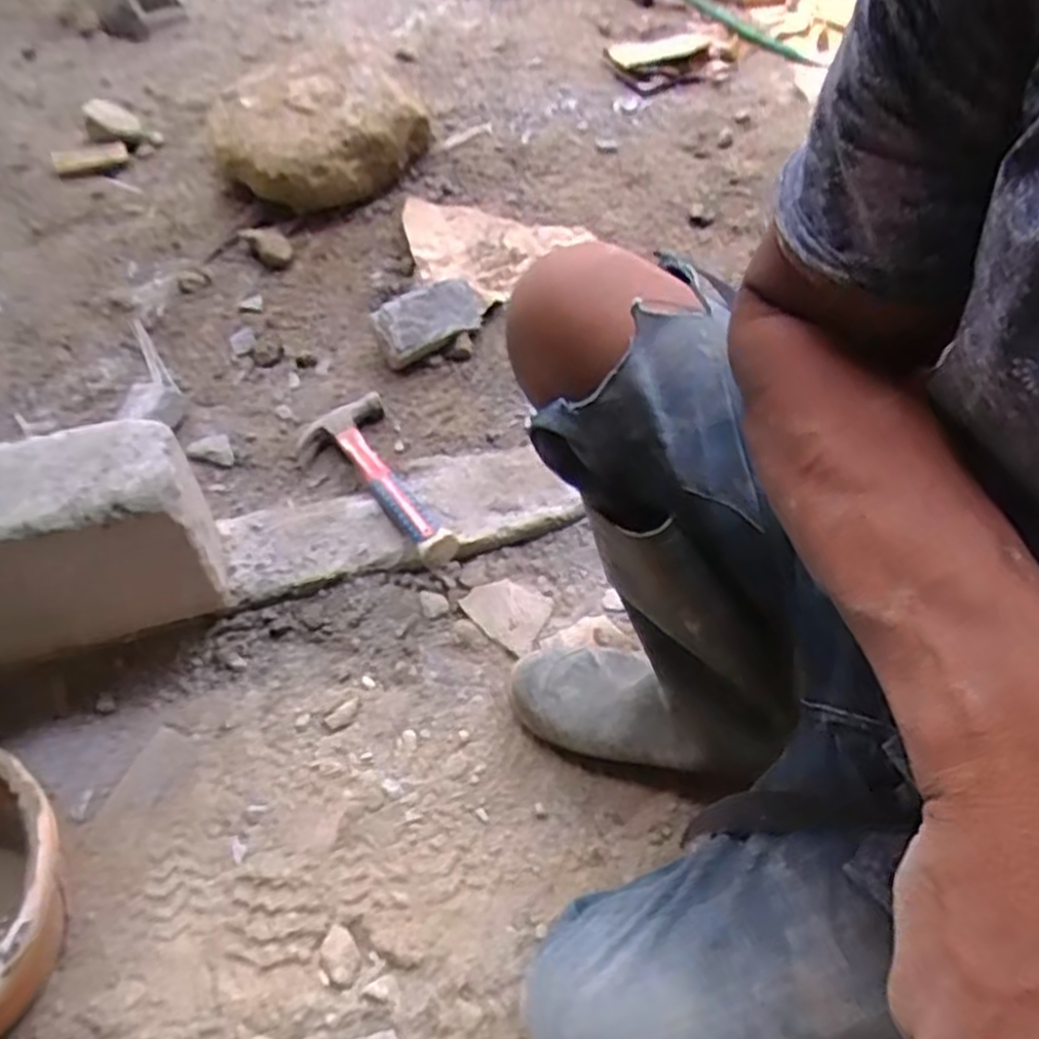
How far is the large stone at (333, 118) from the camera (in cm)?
129.3
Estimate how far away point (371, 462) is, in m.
0.895
